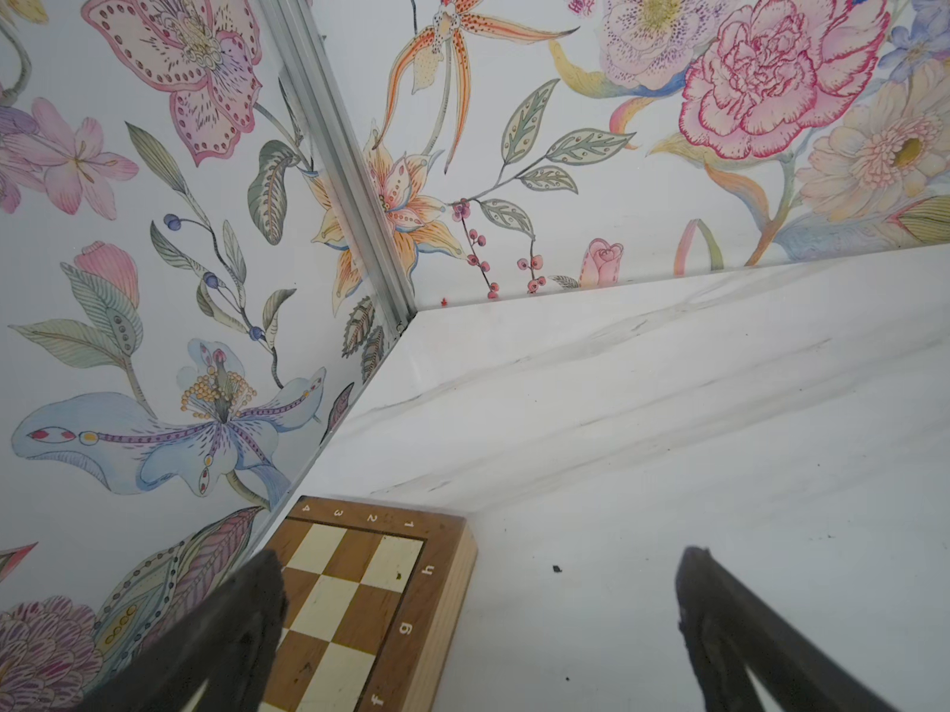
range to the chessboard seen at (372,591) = 19.8 centimetres
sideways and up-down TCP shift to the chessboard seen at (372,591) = left: 5.4 centimetres, down: 10.3 centimetres
